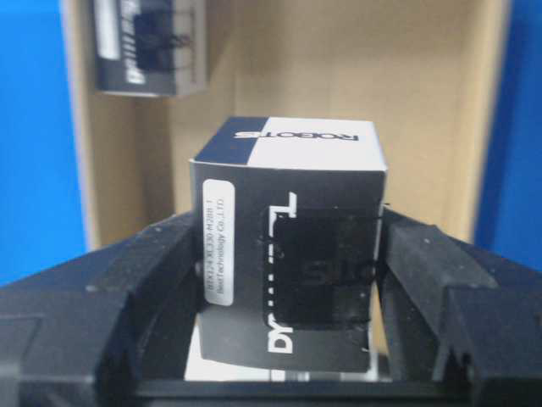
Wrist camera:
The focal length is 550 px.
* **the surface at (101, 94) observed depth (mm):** 322
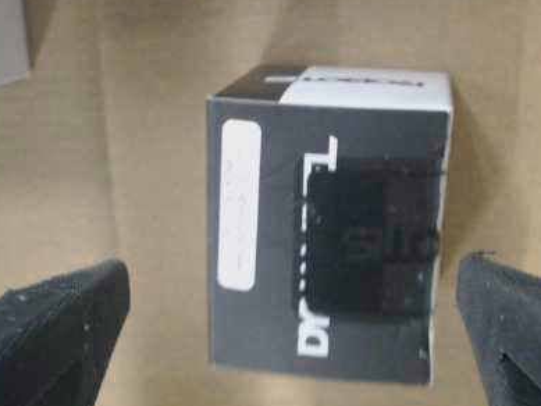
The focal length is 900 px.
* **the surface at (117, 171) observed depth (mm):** 242
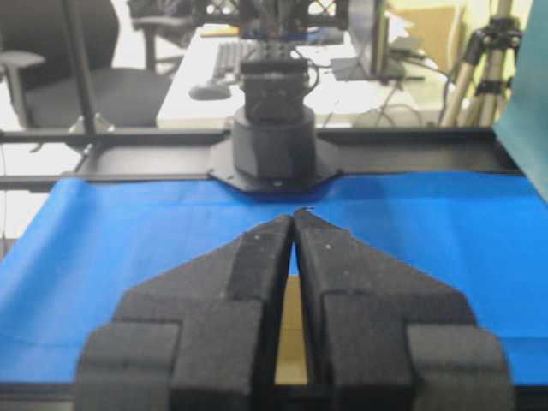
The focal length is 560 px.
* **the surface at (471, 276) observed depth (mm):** 551
